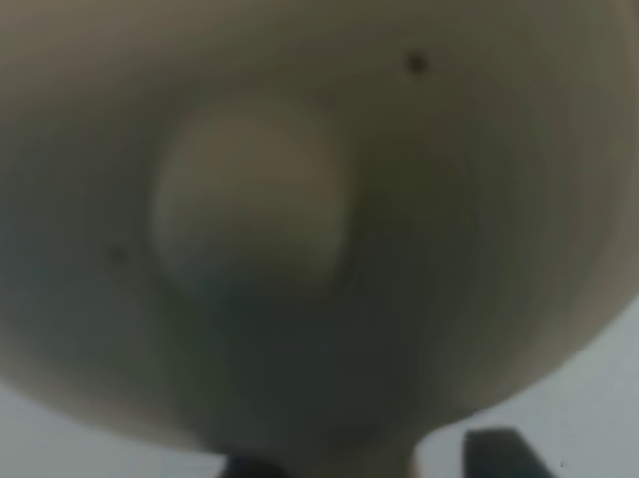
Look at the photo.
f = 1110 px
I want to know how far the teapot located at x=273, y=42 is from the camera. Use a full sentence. From the viewpoint of this photo, the teapot located at x=273, y=42 is 8.4 centimetres away.
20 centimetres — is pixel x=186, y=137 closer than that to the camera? Yes
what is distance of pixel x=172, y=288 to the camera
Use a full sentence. Along the camera's viewing axis, pixel x=172, y=288 is 9.4 centimetres out.
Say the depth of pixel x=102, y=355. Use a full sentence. The camera sees pixel x=102, y=355 at a depth of 10.1 centimetres.
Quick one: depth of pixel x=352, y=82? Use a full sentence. From where the picture was taken, pixel x=352, y=82 is about 8.6 centimetres away.
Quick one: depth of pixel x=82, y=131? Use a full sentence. The distance between the lens and pixel x=82, y=131 is 8.8 centimetres.
